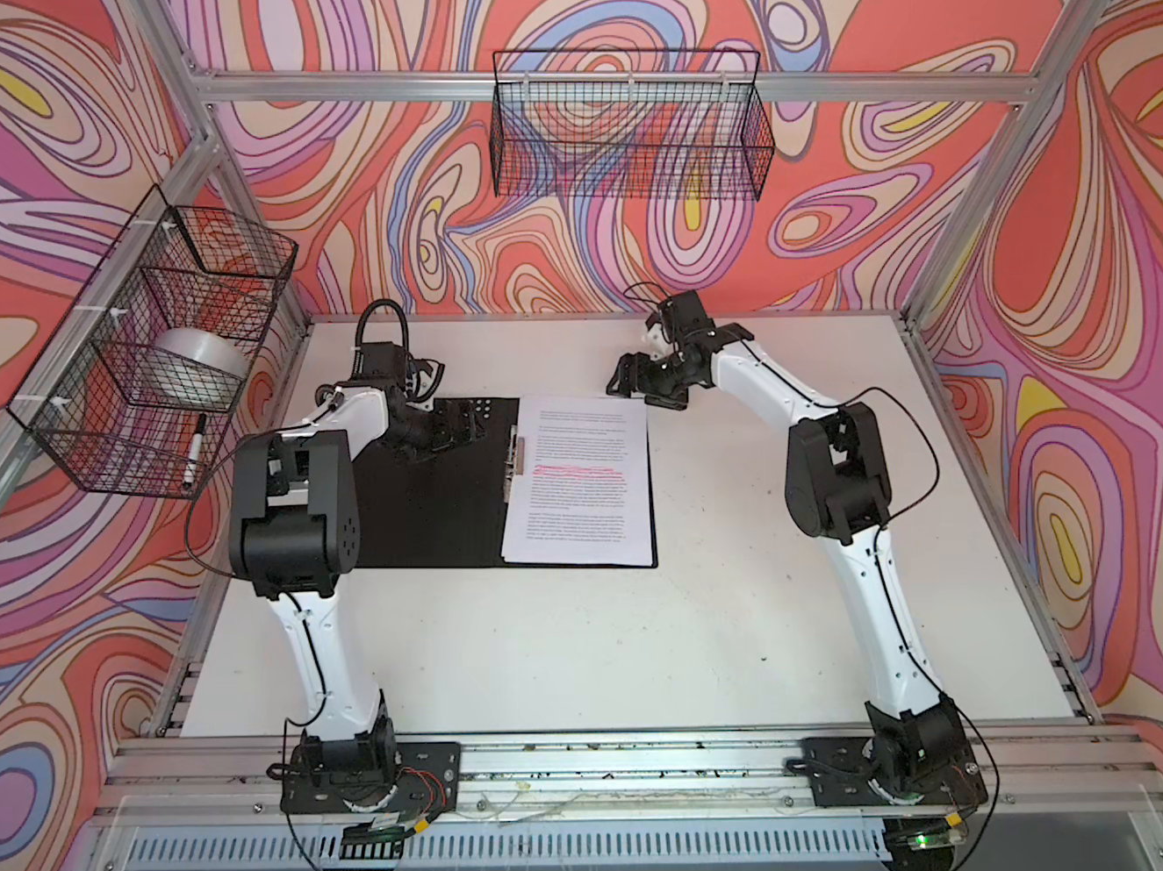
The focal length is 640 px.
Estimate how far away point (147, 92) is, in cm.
84.8
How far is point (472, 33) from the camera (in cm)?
89.6
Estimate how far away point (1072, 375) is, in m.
0.88
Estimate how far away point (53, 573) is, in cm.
68.5
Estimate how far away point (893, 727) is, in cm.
66.6
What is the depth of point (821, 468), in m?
0.65
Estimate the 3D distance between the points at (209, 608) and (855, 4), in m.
1.23
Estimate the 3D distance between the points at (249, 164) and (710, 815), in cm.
110.5
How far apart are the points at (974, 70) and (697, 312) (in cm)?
53.8
